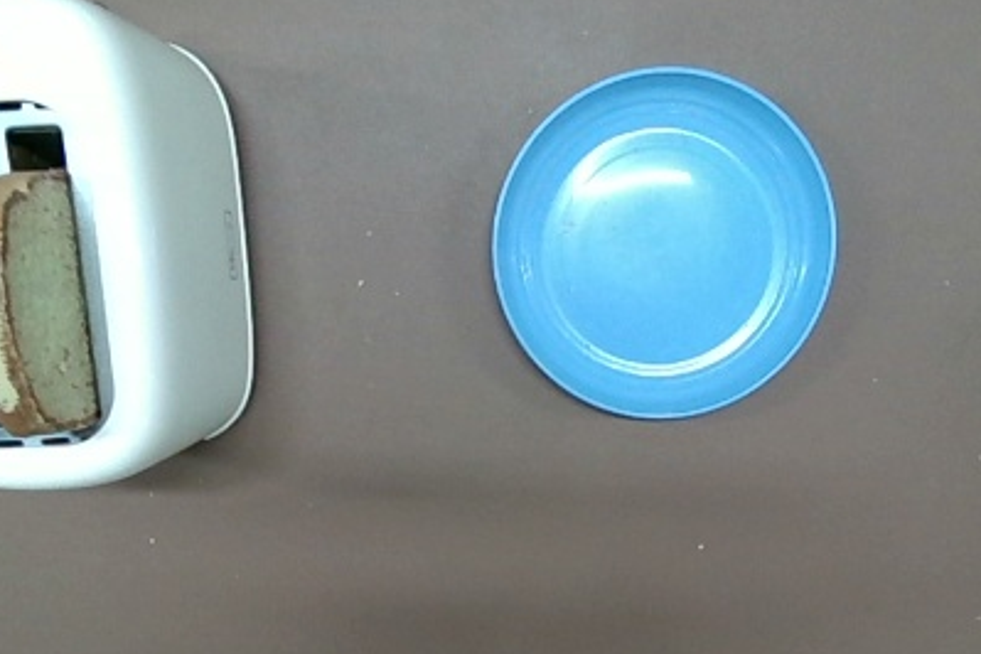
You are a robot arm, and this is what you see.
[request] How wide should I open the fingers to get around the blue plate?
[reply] 19.5 cm
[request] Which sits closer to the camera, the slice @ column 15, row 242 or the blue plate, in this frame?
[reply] The slice
